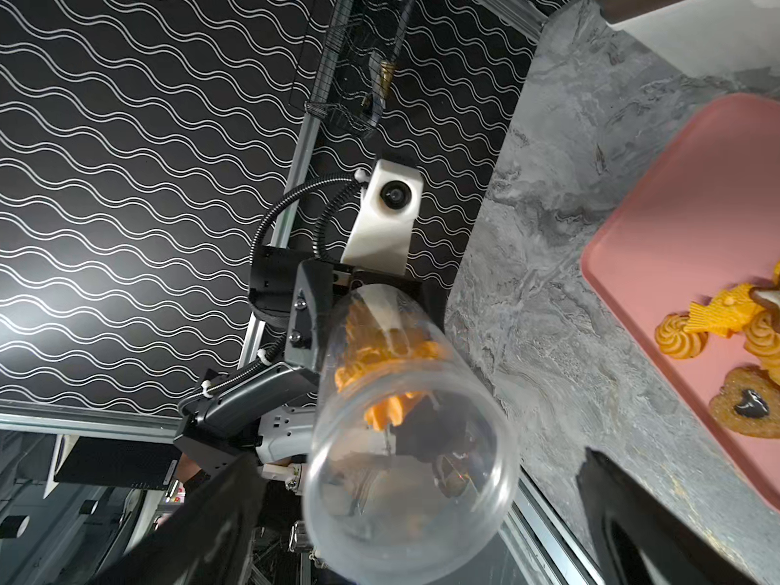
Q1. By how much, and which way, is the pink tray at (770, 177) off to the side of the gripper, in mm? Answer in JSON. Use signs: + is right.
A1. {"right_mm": 300}

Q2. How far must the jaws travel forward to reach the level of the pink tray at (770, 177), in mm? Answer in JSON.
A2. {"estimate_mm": 233}

